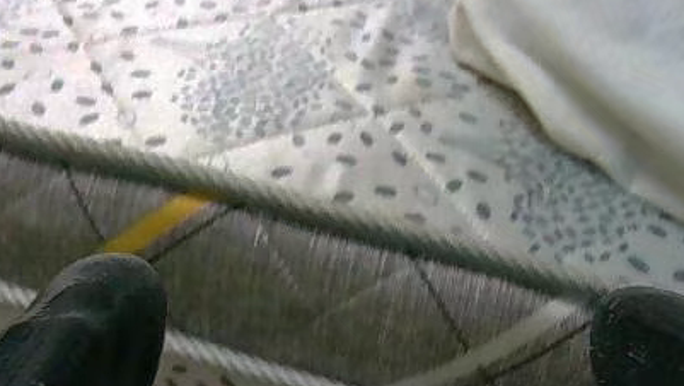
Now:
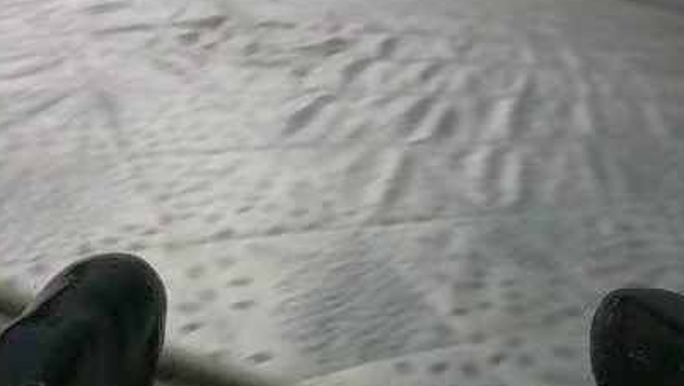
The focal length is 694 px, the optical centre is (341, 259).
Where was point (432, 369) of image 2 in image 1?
[329, 140]
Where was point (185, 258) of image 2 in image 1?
[85, 56]
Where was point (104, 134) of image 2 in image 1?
out of view
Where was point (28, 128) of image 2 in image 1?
out of view
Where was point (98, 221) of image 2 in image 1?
out of view
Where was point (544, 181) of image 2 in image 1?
out of view
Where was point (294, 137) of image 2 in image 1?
out of view
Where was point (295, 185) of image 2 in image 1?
out of view
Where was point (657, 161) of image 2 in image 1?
out of view
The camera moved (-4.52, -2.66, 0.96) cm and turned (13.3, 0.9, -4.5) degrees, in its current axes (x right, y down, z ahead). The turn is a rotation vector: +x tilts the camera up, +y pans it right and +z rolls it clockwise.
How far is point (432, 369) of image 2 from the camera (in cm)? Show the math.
Same point in image 1: (329, 140)
Lens distortion: small
Without the rotation = (329, 140) rotated by (-13.3, -0.9, 4.5) degrees = (321, 301)
Parallax in x = 321 - 432 = -111 px
Pixels from centre = 321 - 341 = -20 px
Depth = (focal length × move right - pixels from centre × move ahead) / parallax = (694 × (-4.52) - (-20) × 0.96) / (-111) = (-3136.88 - (-19.2)) / (-111) = -3117.68 / (-111) = 28.1 cm
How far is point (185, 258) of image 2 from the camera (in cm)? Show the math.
Same point in image 1: (85, 56)
Lens distortion: small
Without the rotation = (85, 56) rotated by (-13.3, -0.9, 4.5) degrees = (94, 203)
Parallax in x = 94 - 185 = -91 px
Pixels from centre = 94 - 341 = -247 px
Depth = (focal length × move right - pixels from centre × move ahead) / parallax = (694 × (-4.52) - (-247) × 0.96) / (-91) = (-3136.88 - (-237.12)) / (-91) = -2899.76 / (-91) = 31.9 cm
